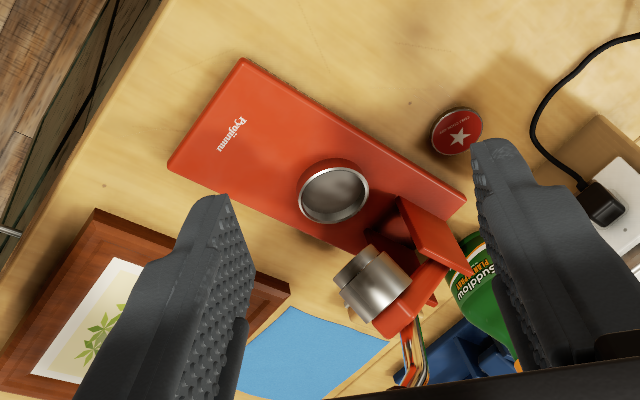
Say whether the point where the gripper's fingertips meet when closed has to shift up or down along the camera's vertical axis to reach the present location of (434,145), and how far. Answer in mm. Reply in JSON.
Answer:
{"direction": "up", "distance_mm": 59}

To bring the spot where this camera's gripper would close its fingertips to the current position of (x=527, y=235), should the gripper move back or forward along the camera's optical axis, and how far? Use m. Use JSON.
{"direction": "back", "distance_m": 0.051}

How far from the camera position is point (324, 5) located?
45.6 cm

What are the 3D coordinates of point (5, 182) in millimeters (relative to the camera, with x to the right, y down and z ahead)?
(-876, -49, 1518)

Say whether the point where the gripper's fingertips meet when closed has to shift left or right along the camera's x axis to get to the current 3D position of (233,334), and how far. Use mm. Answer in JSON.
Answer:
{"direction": "left", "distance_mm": 31}

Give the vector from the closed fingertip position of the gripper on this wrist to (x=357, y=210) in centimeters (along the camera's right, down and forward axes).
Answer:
(2.9, 0.8, 40.7)

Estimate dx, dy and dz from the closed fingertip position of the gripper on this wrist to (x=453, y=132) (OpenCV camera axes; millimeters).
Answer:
(126, -72, 403)

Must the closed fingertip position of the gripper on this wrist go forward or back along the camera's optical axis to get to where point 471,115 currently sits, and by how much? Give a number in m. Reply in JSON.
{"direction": "forward", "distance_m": 0.394}

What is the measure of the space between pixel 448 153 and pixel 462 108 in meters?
0.05

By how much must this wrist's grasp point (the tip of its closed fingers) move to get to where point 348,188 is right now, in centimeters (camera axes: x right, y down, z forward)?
(1.9, -1.5, 40.3)

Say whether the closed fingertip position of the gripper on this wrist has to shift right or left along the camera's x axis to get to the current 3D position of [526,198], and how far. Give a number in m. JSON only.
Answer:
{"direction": "right", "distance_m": 0.032}

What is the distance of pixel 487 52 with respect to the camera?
20.18 inches

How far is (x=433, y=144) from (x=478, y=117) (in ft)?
0.17

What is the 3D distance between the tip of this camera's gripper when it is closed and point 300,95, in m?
0.35

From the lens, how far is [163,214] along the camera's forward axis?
561 millimetres

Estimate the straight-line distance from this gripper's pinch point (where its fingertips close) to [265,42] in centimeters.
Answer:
34.7

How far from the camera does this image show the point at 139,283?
0.392 ft

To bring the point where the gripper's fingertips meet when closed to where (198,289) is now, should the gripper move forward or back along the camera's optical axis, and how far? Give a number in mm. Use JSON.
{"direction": "back", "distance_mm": 39}

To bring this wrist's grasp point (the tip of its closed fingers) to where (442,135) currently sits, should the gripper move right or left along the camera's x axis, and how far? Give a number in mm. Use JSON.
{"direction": "right", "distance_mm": 115}

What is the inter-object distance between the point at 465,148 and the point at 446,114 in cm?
5.1
